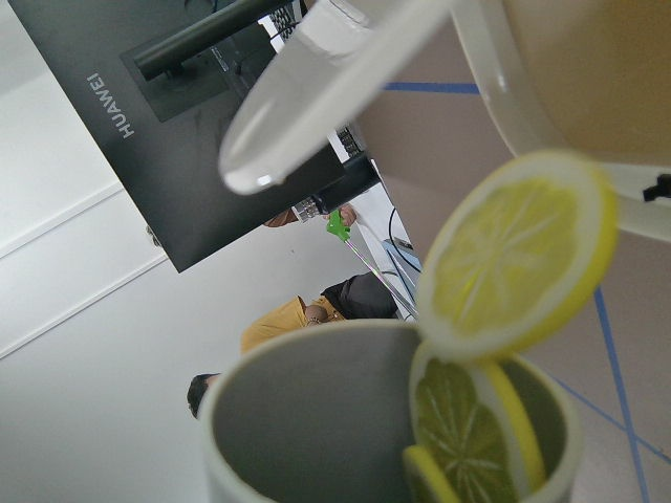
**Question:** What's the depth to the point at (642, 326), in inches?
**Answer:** Somewhere near 16.0 in.

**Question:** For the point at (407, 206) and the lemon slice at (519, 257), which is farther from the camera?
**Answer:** The point at (407, 206), I'd say.

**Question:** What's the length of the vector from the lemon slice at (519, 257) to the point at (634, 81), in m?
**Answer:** Best guess: 0.115 m.

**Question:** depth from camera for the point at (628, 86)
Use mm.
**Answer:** Depth: 190 mm.

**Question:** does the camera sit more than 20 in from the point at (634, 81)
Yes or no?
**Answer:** No

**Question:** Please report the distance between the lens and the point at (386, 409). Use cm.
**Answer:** Roughly 15.5 cm.

